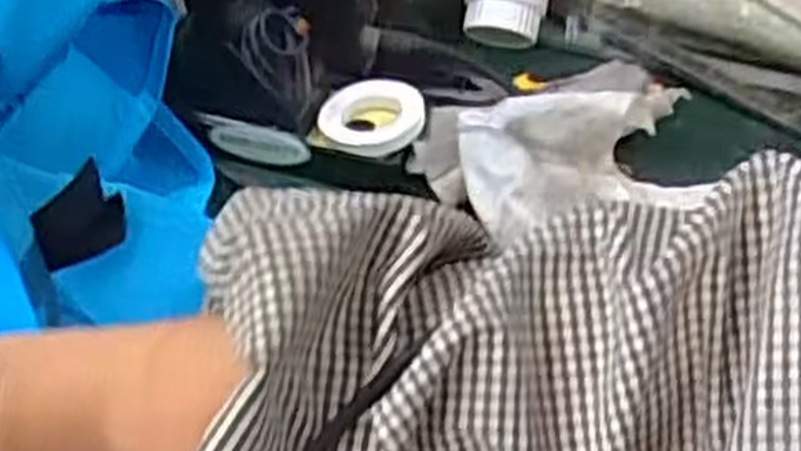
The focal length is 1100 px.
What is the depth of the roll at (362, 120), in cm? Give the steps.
Opposite edges: (316, 120), (426, 120)
Real size: about 6.4 cm
Apparent size = 426 - 316 = 110 px
Depth = focal length * real size / apparent size = 1100 * 6.4 / 110 = 64.0 cm
